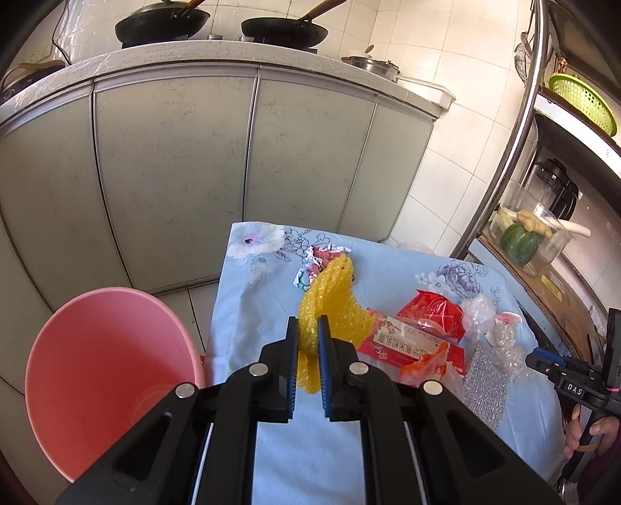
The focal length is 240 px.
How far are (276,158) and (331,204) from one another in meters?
0.30

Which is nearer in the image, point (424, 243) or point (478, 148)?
point (478, 148)

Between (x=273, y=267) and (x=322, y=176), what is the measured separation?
21.31 inches

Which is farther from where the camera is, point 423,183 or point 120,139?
point 423,183

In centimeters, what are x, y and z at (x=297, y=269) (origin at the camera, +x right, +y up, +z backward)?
(-1.5, -0.7, -30.3)

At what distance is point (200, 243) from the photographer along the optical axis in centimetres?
67.5

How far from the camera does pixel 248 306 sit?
238mm

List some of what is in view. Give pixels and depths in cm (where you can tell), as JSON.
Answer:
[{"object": "yellow foam net", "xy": [334, 295]}, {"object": "metal rack", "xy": [505, 163]}, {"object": "pink bin", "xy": [78, 369]}, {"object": "blue floral cloth", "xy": [252, 311], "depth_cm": 23.7}]

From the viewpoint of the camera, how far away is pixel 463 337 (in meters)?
0.26

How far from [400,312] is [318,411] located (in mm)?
152

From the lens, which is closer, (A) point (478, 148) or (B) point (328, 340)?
(B) point (328, 340)

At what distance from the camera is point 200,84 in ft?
1.25

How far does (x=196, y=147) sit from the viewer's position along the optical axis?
1.584 ft

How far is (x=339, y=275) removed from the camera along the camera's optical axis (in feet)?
0.49

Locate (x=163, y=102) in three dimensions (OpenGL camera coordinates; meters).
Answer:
(-0.318, 0.352, -0.362)

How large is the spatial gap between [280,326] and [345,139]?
65.0 centimetres

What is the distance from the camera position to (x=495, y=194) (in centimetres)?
39.2

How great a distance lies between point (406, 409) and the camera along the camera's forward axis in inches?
2.40
